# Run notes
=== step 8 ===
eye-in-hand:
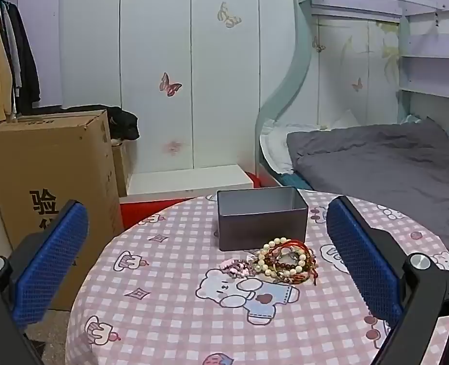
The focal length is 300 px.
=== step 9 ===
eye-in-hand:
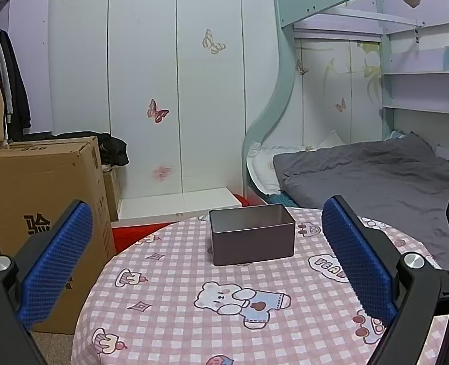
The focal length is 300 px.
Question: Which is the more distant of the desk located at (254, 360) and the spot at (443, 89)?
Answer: the spot at (443, 89)

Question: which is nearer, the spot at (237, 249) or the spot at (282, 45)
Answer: the spot at (237, 249)

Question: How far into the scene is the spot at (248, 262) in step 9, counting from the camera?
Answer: 508 mm

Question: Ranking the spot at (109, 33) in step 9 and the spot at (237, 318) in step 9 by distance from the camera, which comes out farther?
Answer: the spot at (109, 33) in step 9

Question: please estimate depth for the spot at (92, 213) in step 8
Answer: 992 mm

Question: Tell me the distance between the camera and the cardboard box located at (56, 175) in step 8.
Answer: 907 mm

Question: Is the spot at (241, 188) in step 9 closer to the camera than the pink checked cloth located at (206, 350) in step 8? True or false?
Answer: false

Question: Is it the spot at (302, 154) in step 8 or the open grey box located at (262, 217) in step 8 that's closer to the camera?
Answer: the open grey box located at (262, 217) in step 8

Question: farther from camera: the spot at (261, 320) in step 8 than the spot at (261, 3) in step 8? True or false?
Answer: false

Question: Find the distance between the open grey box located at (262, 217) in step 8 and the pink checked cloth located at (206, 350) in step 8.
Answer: 224 mm

